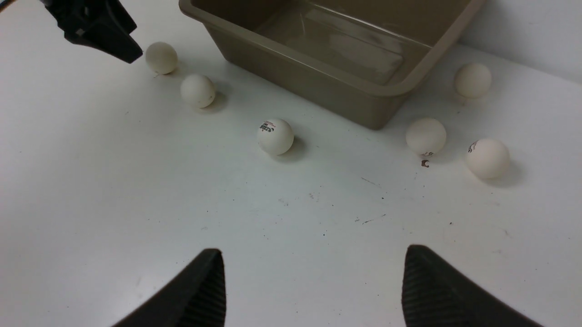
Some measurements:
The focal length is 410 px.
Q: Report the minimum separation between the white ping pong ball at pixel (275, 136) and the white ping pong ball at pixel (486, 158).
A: 17.8 cm.
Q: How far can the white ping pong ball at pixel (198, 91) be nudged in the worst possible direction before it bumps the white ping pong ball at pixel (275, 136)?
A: 9.0 cm.
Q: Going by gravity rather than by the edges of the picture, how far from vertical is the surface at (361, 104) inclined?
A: 15°.
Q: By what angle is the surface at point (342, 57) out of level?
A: 1°.
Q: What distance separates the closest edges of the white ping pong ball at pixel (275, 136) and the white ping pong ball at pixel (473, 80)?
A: 20.0 cm.
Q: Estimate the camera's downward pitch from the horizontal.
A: 53°.
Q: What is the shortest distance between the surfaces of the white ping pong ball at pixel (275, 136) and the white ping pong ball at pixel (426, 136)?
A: 11.9 cm.
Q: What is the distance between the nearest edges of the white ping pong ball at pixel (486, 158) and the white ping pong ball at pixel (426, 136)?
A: 2.4 cm.
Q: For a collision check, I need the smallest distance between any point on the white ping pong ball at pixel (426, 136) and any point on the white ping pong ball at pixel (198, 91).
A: 22.7 cm.
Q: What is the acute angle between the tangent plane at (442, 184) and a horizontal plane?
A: 0°.
